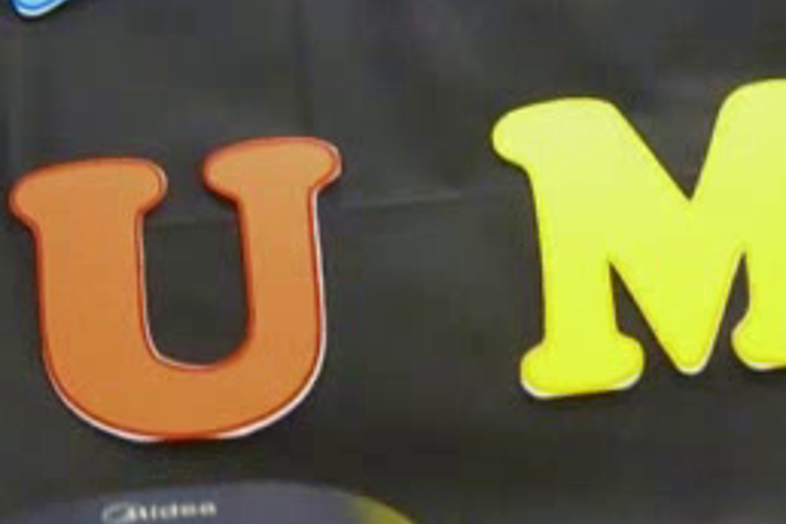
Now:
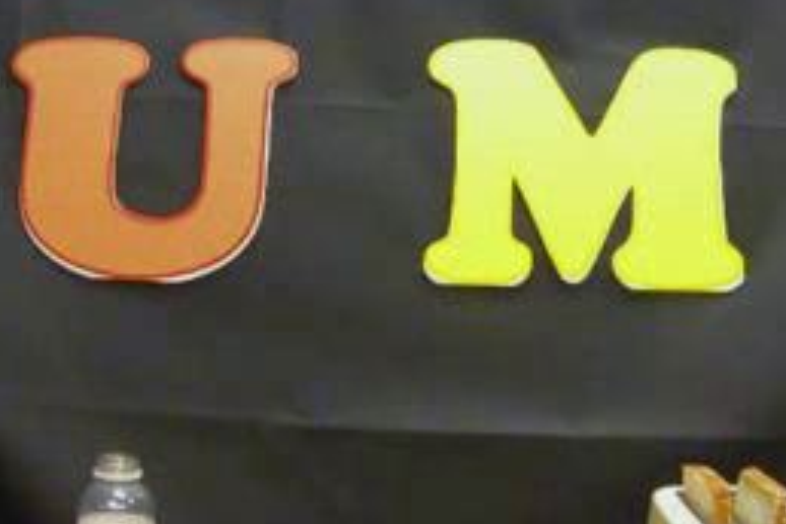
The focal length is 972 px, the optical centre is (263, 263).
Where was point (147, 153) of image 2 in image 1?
[182, 290]
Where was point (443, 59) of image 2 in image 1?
[508, 131]
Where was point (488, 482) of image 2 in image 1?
out of view
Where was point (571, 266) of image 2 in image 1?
[687, 354]
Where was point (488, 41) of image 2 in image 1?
[556, 102]
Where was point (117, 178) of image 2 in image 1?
[152, 323]
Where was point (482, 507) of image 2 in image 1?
out of view
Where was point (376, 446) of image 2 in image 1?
out of view
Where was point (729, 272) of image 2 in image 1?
out of view
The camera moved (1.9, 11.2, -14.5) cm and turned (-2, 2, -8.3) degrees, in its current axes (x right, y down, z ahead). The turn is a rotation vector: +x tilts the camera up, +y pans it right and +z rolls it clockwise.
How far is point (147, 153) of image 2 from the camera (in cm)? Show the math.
In image 1: (182, 290)
Lens distortion: too large to triangulate
Depth by eye ≈ 102.5 cm
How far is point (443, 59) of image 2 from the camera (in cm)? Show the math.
In image 1: (508, 131)
Lens distortion: too large to triangulate
Depth by eye ≈ 98.5 cm
